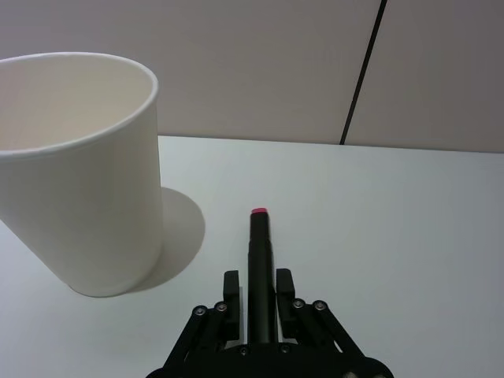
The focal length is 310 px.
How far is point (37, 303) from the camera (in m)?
0.189
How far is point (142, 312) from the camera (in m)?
0.187
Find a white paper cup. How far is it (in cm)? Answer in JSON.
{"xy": [81, 187], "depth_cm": 12.0}
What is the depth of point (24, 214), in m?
0.124
